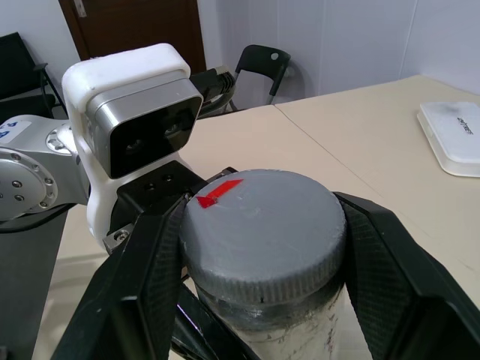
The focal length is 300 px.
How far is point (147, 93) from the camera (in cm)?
10.7
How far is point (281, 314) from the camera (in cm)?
7.6
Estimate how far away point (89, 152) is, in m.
0.132
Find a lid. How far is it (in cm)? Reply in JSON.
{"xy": [265, 243], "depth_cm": 7.7}
